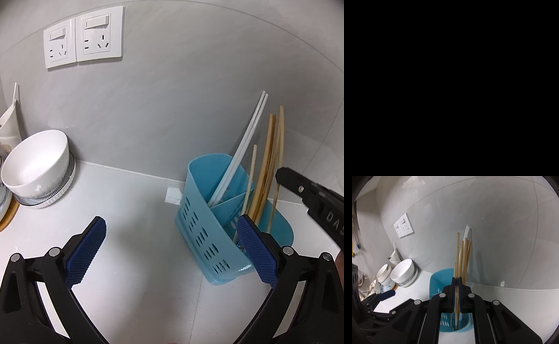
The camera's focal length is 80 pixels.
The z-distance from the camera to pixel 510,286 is 22.8cm.
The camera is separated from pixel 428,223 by 21.3cm.
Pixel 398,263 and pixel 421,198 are 45.6cm apart.
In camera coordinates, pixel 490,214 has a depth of 13.1cm.
